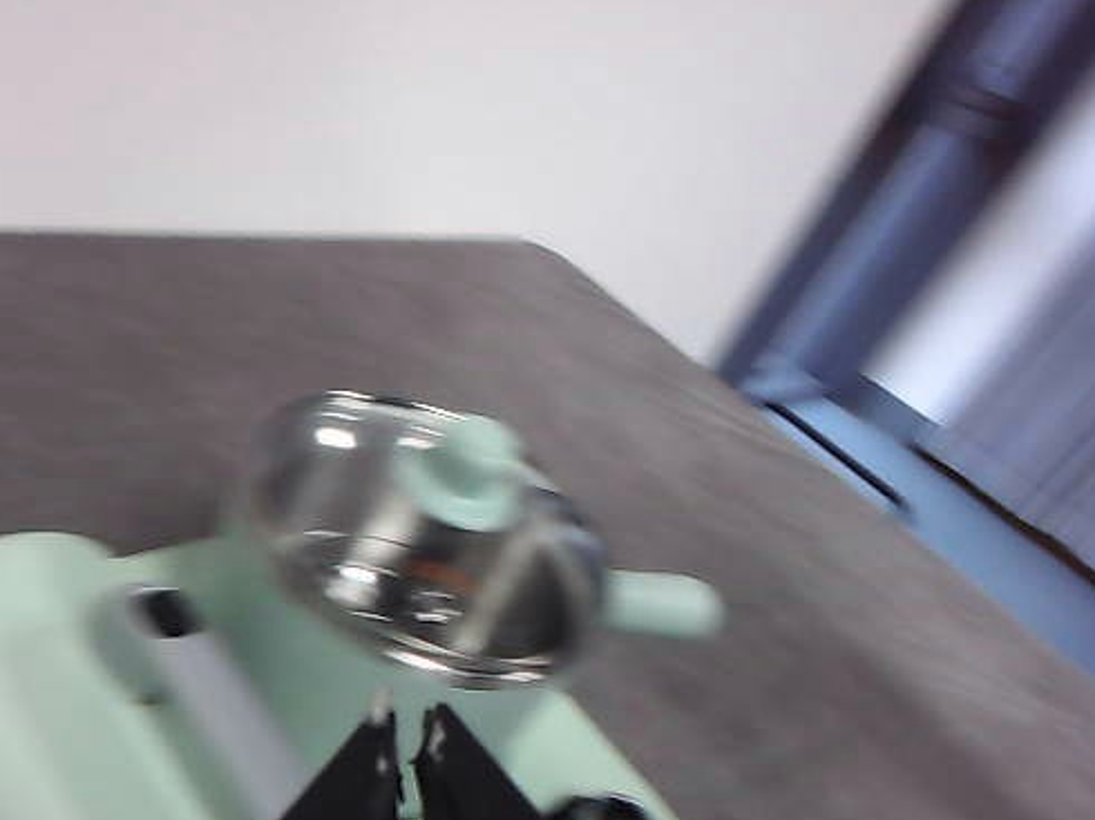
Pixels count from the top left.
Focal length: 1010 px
How much distance separates the camera from the lid located at (x=405, y=517)?

approximately 389 millimetres

Can u tell how long the lid located at (x=405, y=517) is

approximately 150 millimetres

